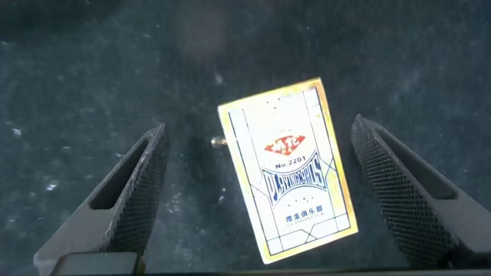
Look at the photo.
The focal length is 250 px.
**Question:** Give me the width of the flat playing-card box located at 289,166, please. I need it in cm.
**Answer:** 6 cm.

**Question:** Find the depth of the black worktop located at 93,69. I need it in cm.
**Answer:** 14 cm.

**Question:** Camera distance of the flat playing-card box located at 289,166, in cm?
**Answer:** 14 cm.

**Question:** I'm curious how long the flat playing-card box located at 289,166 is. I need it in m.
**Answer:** 0.10 m.

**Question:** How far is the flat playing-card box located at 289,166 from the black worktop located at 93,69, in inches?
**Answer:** 5 in.

